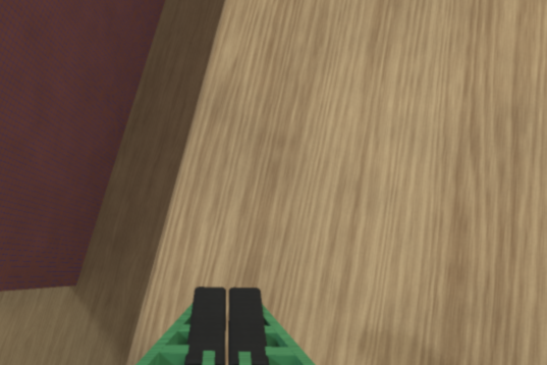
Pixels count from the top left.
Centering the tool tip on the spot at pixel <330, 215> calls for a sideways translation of 4.4 centimeters right.
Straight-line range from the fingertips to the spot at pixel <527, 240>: 13.4 centimeters.
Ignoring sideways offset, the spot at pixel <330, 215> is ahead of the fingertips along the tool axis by 7.0 centimeters.
